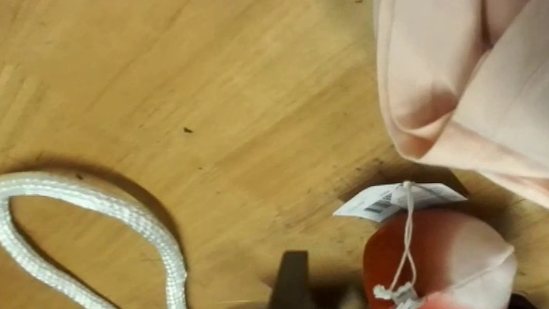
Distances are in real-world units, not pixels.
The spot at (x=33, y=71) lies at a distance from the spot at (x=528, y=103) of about 240 mm.
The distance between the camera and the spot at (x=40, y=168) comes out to 350 mm.
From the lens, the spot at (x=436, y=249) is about 239 mm away.
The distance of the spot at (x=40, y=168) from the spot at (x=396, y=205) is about 218 mm.
